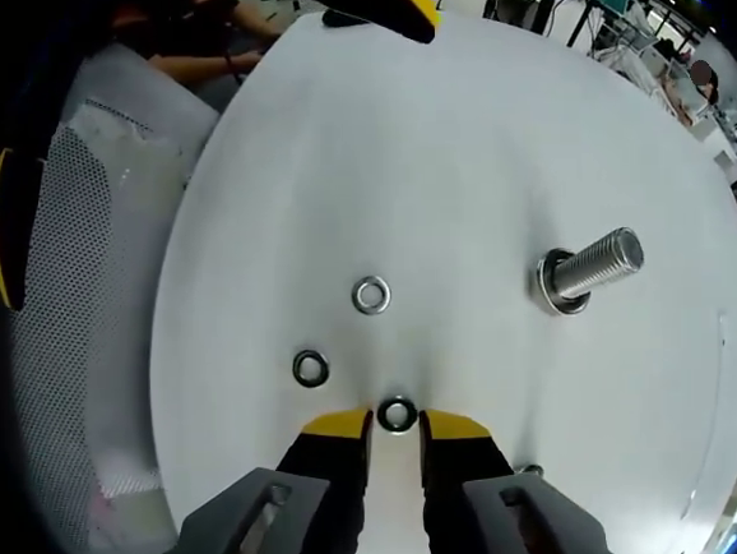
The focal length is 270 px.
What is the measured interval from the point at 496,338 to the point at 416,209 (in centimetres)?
8.1

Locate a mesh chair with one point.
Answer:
(83, 313)

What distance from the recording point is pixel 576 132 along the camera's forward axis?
0.16 metres

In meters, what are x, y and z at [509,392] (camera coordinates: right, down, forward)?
(0.071, 0.058, 0.115)

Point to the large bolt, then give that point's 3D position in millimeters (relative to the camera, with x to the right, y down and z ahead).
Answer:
(592, 268), at (91, -5, 83)

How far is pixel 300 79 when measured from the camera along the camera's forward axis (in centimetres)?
19.2

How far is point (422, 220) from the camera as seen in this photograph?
14.3 cm

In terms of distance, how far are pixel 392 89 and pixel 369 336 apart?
0.18m

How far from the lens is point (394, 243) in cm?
14.0

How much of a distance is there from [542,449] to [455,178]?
167mm

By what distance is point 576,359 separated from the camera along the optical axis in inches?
4.53

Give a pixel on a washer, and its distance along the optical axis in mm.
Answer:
(397, 414), 117 mm

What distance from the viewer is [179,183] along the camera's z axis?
0.553 ft

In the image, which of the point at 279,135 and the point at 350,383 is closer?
the point at 350,383

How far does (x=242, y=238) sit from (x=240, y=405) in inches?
3.75

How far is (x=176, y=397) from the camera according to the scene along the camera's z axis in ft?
0.41

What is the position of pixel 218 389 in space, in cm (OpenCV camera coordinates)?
(-8.5, 6.1, 12.6)

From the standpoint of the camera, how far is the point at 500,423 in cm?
11.1

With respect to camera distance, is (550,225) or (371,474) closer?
(371,474)
